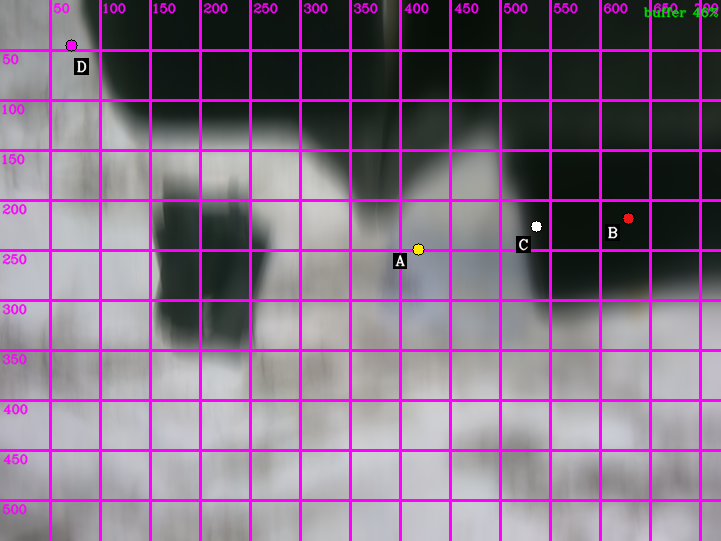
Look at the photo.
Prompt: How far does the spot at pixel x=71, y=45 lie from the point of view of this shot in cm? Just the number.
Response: 24.8

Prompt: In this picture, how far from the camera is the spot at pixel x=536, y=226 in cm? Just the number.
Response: 13.0

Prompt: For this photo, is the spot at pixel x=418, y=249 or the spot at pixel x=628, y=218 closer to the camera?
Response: spot at pixel x=628, y=218

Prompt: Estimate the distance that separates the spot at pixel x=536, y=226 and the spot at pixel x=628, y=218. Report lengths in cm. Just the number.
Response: 2.3

